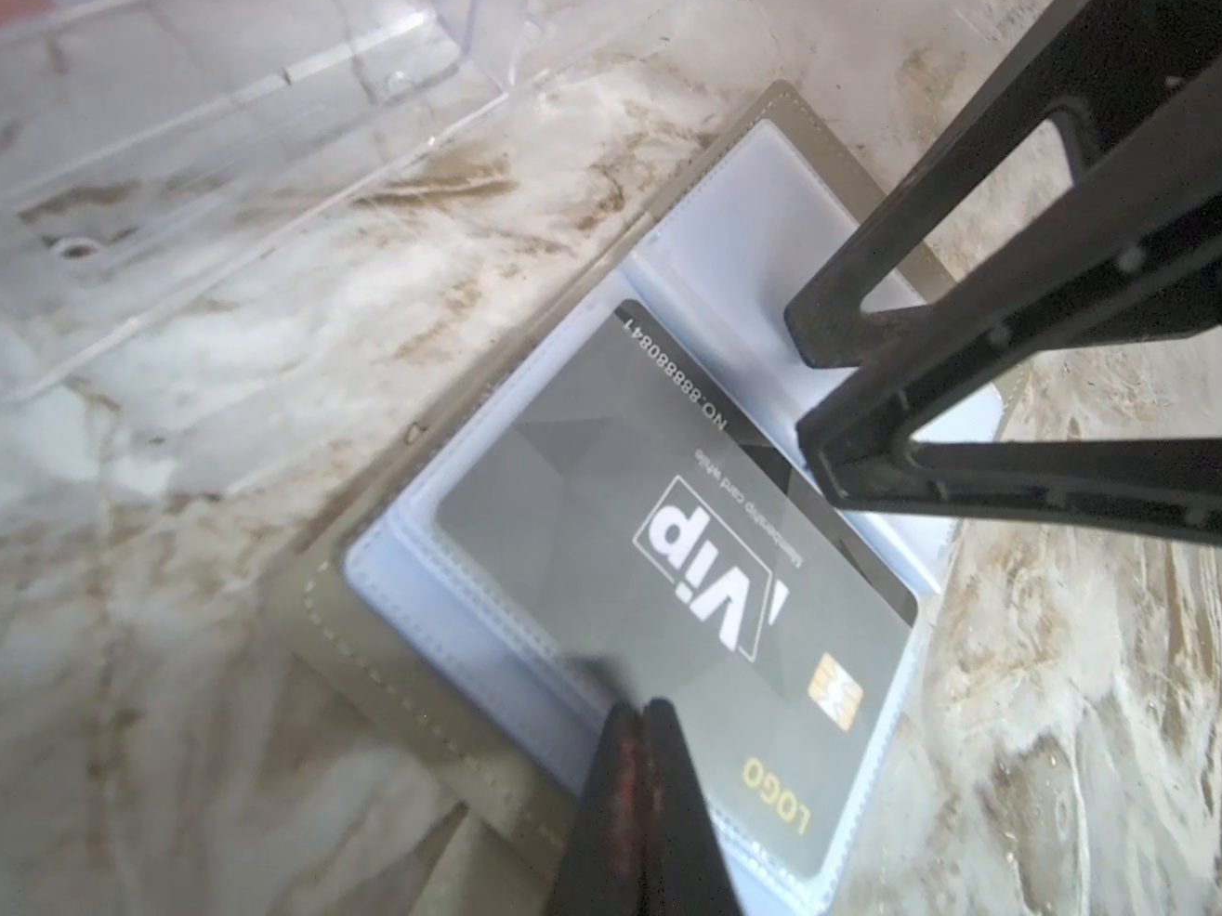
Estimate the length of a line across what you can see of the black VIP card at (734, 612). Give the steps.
Real size ≈ 8.8 cm
Edge pixels: (529, 406), (867, 746)
Apparent size = √((867 - 529)² + (746 - 406)²) = 479 px
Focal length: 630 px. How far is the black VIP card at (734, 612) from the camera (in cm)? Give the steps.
Distance from the camera = focal length · real size / apparent size = 630 · 8.8 / 479 = 11.6 cm
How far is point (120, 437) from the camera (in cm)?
8.5
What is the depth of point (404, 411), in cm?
10.4
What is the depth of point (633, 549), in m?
0.110
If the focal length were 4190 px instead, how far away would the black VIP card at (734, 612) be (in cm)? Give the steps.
Distance from the camera = focal length · real size / apparent size = 4190 · 8.8 / 479 = 77.0 cm
